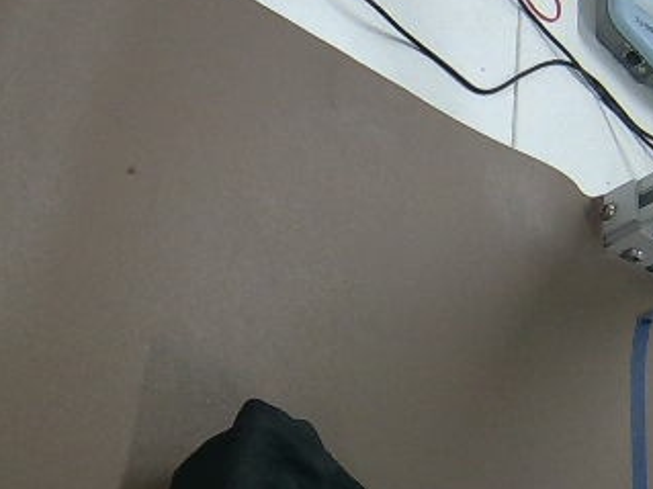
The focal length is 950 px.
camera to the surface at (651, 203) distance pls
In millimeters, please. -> About 494 millimeters
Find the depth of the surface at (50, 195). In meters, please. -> About 0.334 meters
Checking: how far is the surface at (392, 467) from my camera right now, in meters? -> About 0.378 meters
